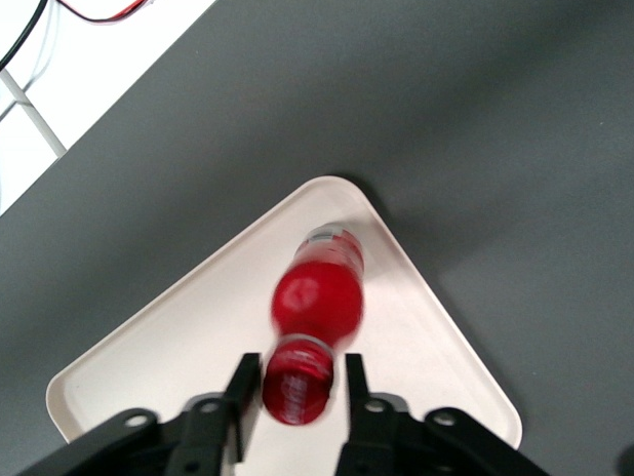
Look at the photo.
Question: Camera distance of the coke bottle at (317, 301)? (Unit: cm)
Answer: 16.2 centimetres

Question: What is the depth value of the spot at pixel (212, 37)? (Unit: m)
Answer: 0.312 metres

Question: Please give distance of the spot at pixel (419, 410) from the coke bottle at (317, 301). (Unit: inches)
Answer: 7.9 inches

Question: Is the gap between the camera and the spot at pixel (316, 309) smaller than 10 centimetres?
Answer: no

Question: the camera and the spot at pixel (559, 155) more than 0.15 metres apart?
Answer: yes

